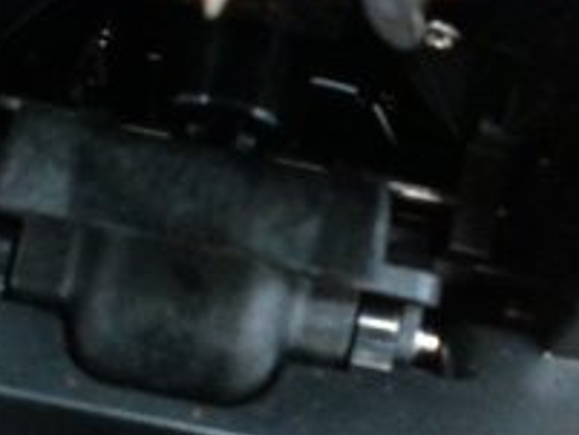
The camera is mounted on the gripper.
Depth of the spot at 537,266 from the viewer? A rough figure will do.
It's 11 cm away.
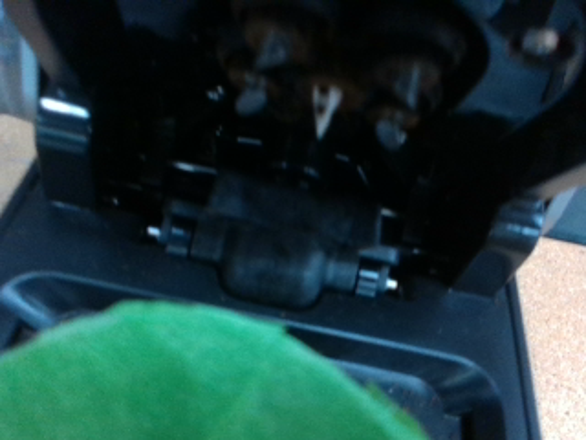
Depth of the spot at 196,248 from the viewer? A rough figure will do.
It's 12 cm away.
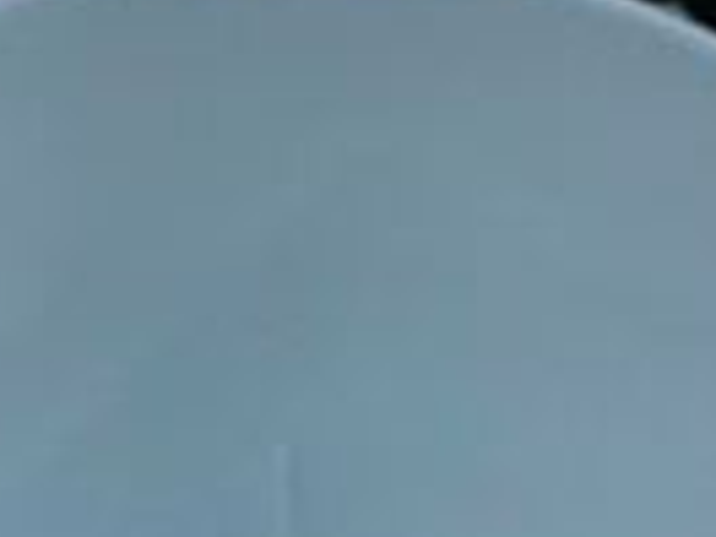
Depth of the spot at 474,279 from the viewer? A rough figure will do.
It's 12 cm away.
